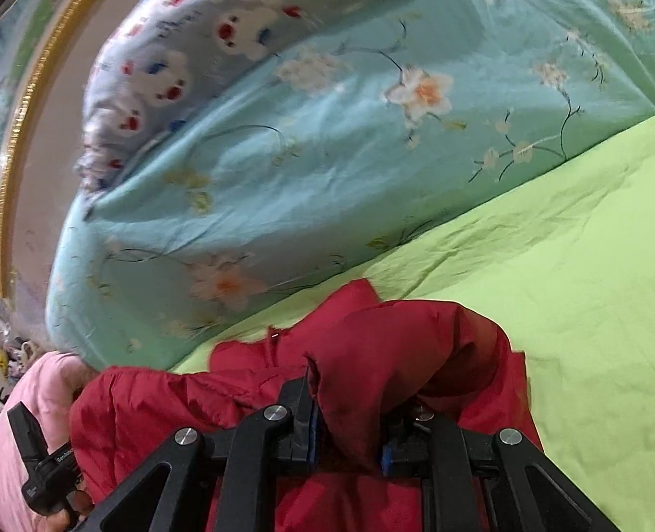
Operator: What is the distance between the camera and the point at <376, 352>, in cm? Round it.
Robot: Approx. 8 cm
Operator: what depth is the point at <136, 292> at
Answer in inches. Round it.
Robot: Approx. 15 in
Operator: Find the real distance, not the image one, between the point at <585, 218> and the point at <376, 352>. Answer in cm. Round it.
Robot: Approx. 28 cm
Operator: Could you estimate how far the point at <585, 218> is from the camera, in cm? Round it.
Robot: Approx. 21 cm
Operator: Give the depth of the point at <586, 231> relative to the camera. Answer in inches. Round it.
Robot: Approx. 8 in
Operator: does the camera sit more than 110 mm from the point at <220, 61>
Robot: Yes
